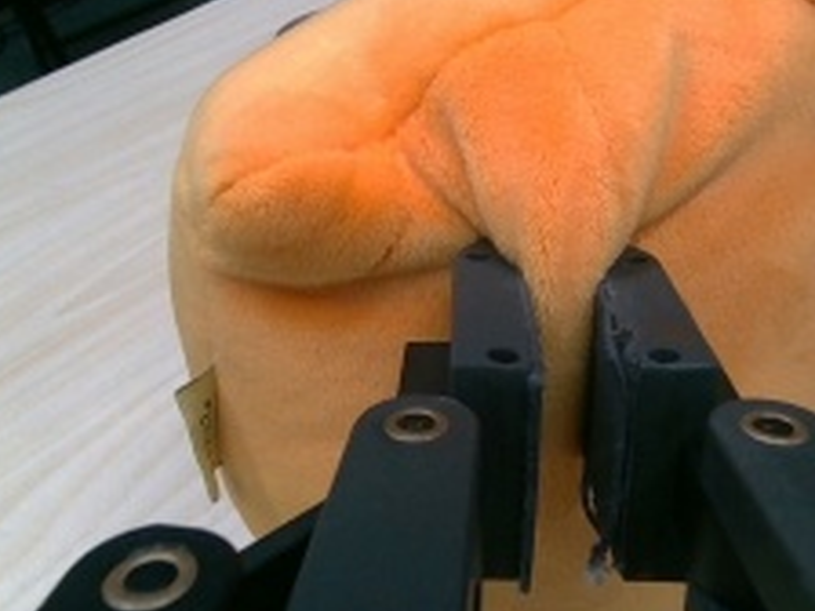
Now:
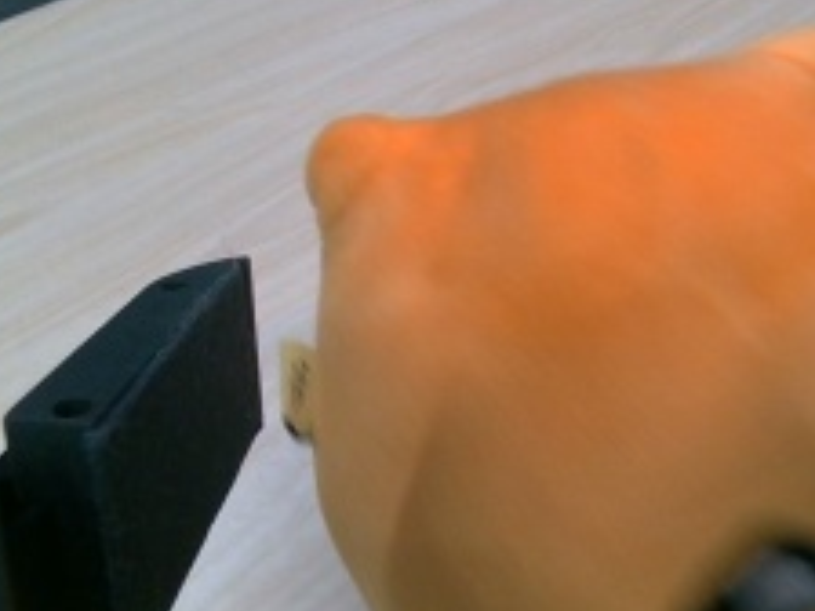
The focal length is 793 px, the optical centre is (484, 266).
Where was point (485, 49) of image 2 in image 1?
hidden
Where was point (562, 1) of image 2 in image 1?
hidden
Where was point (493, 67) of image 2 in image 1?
hidden
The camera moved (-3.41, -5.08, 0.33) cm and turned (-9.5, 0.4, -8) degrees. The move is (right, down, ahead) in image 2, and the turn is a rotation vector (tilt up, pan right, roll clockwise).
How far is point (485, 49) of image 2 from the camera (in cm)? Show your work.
Same point in image 1: hidden, so can't triangulate
Depth ≈ 31.8 cm
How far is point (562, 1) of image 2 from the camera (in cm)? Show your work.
Same point in image 1: hidden, so can't triangulate
Depth ≈ 33.6 cm
